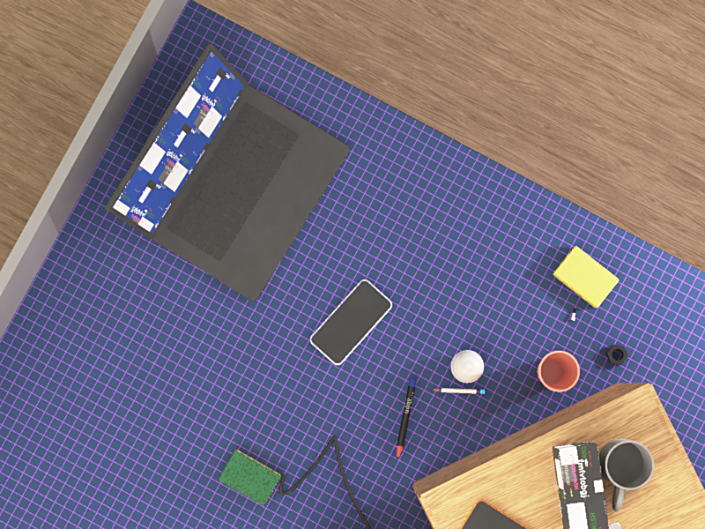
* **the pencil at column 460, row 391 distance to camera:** 2.76 m
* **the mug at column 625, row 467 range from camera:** 2.46 m
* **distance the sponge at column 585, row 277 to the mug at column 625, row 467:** 0.41 m
